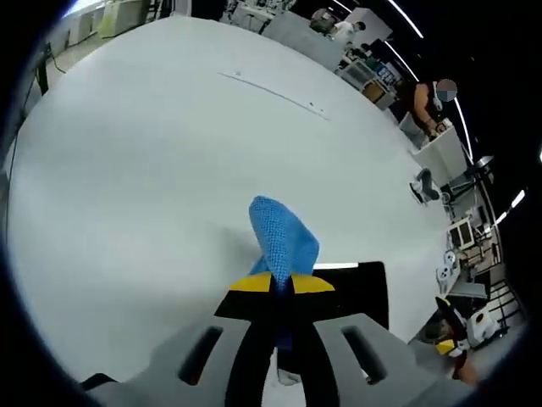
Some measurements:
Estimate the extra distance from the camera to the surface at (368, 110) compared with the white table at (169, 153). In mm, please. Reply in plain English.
Looks like 556 mm.
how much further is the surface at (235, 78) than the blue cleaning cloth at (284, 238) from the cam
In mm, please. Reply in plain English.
About 197 mm.
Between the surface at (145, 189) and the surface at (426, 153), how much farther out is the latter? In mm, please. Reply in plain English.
I'd say 675 mm.
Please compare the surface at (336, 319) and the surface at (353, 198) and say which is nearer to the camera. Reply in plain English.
That would be the surface at (336, 319).
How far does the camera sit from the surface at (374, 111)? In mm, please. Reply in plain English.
Roughly 829 mm from the viewpoint.
